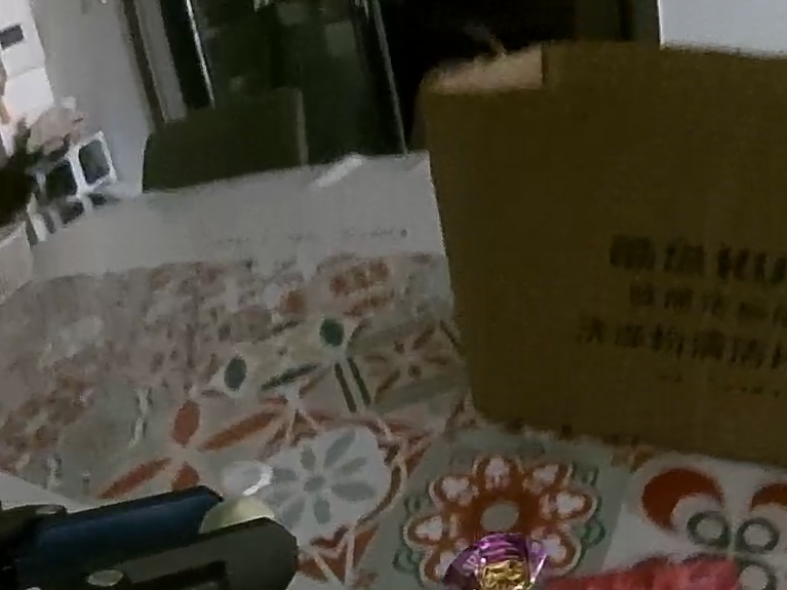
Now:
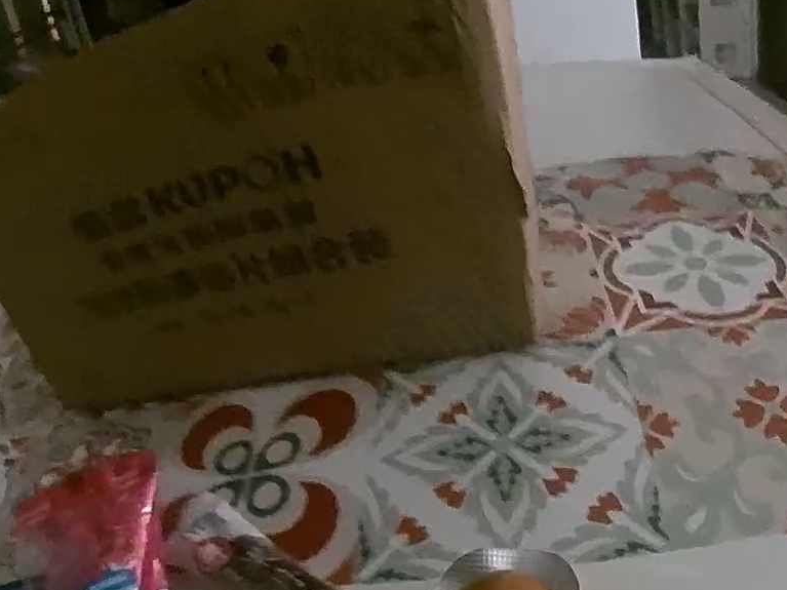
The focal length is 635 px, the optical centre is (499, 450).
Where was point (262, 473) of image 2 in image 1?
[744, 555]
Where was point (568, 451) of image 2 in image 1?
out of view
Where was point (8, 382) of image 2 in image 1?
[360, 349]
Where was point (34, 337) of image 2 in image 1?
[477, 330]
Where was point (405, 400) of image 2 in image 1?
out of view
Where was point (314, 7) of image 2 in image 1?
out of view
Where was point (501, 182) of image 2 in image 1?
out of view
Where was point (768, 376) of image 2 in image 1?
out of view
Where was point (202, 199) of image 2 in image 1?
[775, 280]
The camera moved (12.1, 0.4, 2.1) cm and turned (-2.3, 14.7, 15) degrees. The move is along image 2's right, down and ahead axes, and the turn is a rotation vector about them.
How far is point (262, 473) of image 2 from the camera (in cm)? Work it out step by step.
In image 1: (744, 555)
Lens distortion: too large to triangulate
Depth ≈ 21.3 cm
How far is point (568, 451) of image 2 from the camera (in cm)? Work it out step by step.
In image 1: out of view, so can't triangulate
Depth ≈ 19.9 cm
